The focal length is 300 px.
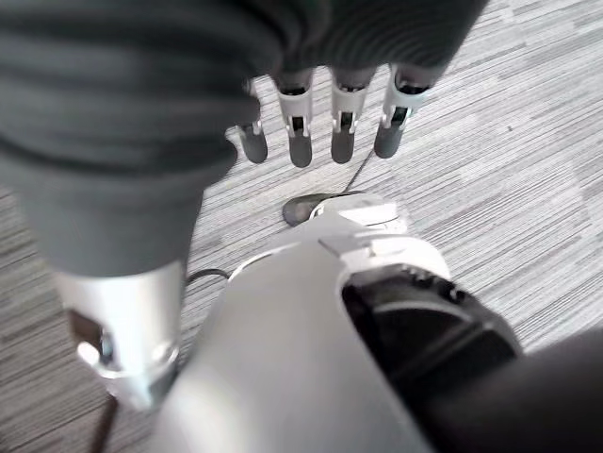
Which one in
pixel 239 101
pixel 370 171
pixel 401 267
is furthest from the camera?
pixel 370 171

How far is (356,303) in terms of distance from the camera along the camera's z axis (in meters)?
0.081

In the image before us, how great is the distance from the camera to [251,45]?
5.7 centimetres

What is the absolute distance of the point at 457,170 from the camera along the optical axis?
614 millimetres

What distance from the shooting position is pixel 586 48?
666 millimetres

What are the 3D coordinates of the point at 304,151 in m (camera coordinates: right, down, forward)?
(0.011, -0.057, 0.187)

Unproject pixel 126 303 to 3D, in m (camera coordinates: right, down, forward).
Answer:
(-0.033, 0.013, 0.062)

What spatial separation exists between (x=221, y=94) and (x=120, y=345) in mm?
57

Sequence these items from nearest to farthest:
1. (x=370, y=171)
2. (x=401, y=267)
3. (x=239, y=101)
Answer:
(x=239, y=101), (x=401, y=267), (x=370, y=171)

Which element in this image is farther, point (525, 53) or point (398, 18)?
point (525, 53)

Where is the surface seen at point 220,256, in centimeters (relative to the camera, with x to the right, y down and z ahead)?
(-12.1, 2.6, 53.1)

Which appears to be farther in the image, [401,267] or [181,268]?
[401,267]

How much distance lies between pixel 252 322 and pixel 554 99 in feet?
2.917

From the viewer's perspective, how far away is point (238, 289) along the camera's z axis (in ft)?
0.347

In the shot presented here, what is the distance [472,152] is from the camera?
0.620 meters

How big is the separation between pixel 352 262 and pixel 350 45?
6.3 centimetres

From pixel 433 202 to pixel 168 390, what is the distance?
63.2 centimetres

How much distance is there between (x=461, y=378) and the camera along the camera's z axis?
0.197 ft

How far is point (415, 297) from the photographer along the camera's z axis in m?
0.078

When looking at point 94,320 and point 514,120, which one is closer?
point 94,320

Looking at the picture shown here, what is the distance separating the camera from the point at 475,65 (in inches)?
24.08
